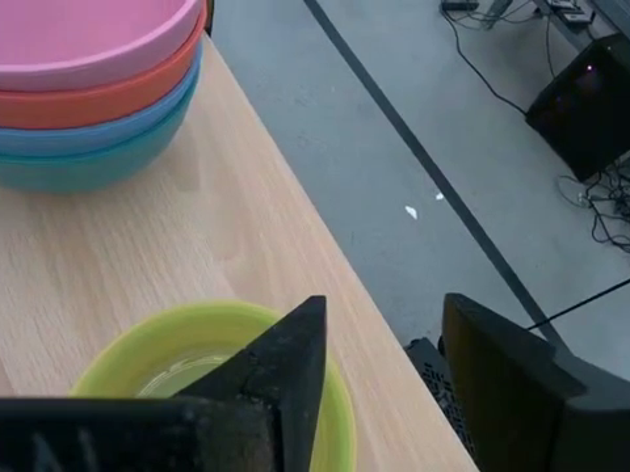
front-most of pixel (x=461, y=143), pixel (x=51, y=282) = pixel (x=51, y=282)
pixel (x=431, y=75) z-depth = 7 feet
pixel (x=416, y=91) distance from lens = 6 feet
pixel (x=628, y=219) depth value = 7 feet
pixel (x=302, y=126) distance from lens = 5 feet
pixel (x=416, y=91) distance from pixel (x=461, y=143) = 1 foot
